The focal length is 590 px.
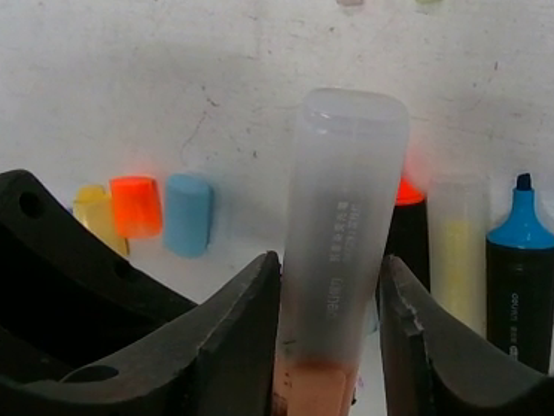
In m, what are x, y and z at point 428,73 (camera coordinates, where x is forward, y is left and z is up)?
(0.226, -0.060, 0.053)

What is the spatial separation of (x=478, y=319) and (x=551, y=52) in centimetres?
10.9

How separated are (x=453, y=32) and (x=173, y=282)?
0.688 feet

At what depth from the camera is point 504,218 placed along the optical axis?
22.5 centimetres

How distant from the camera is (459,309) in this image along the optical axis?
234 millimetres

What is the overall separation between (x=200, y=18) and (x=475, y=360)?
0.235 m

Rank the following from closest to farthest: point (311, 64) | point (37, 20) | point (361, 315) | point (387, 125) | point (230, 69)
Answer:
point (387, 125)
point (361, 315)
point (311, 64)
point (230, 69)
point (37, 20)

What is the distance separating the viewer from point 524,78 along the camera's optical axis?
0.677ft

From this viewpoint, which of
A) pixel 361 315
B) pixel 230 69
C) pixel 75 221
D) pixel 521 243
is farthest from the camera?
pixel 230 69

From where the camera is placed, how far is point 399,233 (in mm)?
238

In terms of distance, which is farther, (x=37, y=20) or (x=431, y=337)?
(x=37, y=20)

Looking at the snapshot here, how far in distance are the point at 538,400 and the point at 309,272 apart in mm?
101

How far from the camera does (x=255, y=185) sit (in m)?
0.290

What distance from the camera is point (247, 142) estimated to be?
0.935 ft

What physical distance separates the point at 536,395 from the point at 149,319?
0.483ft

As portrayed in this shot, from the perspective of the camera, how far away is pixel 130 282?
0.179 m

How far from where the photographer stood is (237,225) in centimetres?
30.4

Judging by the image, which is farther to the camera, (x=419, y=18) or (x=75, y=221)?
(x=419, y=18)

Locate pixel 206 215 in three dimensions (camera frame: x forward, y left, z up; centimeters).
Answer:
(30.0, 3.5, -0.4)

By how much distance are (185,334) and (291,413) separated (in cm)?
8.1

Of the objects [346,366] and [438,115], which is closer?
[346,366]

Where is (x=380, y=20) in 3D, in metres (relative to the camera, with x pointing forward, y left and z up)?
(0.231, -0.042, 0.075)

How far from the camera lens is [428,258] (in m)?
0.240
